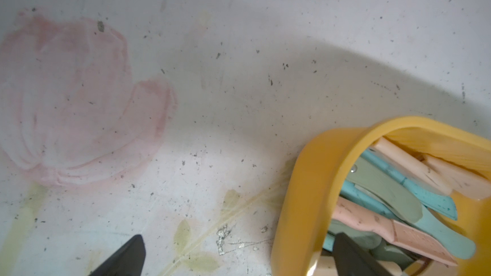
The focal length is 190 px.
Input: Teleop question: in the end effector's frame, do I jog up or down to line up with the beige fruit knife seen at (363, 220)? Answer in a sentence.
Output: In the end effector's frame, pointing straight at the beige fruit knife seen at (363, 220) requires the gripper to move down.
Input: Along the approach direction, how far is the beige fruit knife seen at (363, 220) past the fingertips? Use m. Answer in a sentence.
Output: In the gripper's forward direction, the gap from the tips to the beige fruit knife seen at (363, 220) measures 0.041 m.
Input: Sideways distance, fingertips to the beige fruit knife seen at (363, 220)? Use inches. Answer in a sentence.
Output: Laterally, the beige fruit knife seen at (363, 220) lies away from the gripper tips by 3.7 in right.
